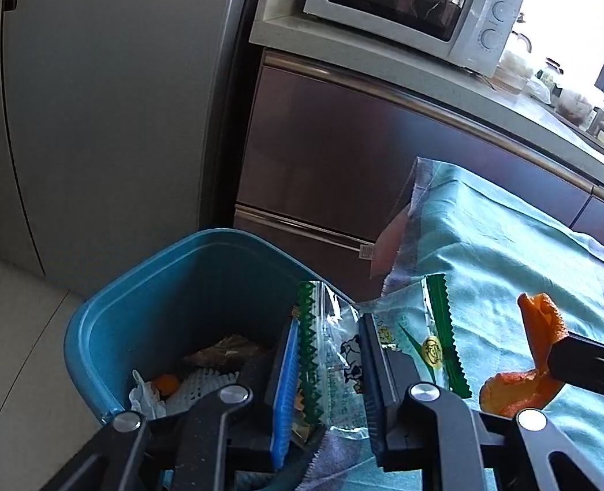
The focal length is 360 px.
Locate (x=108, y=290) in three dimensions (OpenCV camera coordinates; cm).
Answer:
(-14.1, 3.3, 23.0)

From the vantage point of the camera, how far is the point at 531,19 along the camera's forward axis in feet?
2.810

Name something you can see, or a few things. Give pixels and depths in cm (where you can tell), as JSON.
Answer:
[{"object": "clear plastic wrapper", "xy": [331, 365]}, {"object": "blue bin", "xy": [115, 319], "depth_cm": 24.6}]

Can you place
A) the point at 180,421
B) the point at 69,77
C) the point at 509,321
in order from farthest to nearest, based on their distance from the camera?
the point at 69,77, the point at 509,321, the point at 180,421

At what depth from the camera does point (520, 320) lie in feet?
0.782

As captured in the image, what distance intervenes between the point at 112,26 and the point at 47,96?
0.707 ft

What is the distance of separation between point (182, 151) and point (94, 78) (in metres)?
0.214

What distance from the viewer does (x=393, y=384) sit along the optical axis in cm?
8.3

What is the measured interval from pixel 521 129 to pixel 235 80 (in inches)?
20.15

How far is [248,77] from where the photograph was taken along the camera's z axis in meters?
0.584

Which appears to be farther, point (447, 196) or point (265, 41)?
point (265, 41)

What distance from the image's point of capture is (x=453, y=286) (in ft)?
0.780

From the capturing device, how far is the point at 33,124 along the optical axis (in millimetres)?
551

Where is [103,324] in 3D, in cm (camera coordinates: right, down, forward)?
(-15.0, 6.0, 23.4)

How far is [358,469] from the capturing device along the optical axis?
142 millimetres

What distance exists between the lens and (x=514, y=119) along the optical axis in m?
0.516

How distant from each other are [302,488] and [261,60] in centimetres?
58.5

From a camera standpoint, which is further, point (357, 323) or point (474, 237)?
point (474, 237)
